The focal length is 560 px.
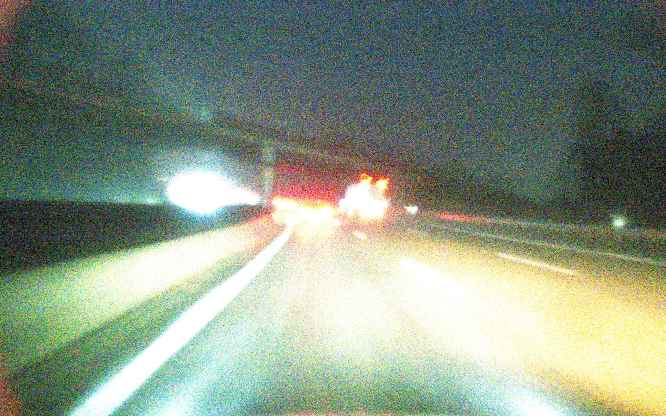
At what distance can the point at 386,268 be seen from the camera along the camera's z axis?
1431cm

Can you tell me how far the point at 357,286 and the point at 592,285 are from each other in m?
4.72

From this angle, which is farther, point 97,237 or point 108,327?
point 97,237

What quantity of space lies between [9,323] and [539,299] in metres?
7.94

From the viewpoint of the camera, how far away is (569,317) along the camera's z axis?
26.1 feet

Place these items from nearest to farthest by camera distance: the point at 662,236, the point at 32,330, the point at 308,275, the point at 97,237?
the point at 32,330 → the point at 97,237 → the point at 308,275 → the point at 662,236

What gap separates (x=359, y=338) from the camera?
21.8ft

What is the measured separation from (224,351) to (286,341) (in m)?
0.75

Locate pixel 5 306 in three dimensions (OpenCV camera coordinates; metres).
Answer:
(-3.08, 0.90, 5.18)

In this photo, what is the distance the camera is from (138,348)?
6.04m

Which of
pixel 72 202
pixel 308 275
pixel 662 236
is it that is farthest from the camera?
pixel 662 236

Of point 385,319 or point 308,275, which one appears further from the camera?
point 308,275

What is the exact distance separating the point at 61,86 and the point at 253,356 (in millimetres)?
32384

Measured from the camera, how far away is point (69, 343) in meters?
6.06

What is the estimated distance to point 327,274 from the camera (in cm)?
1291

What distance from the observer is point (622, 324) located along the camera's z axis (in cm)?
760

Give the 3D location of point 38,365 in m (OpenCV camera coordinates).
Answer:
(-2.85, 1.46, 5.32)

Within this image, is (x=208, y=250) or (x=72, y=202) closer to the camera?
(x=72, y=202)

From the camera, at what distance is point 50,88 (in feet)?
107

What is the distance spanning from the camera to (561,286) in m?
11.2

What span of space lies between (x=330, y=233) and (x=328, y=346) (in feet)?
96.3

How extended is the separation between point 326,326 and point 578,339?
3.03m

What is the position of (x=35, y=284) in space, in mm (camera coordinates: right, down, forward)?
(-3106, 781, 5744)
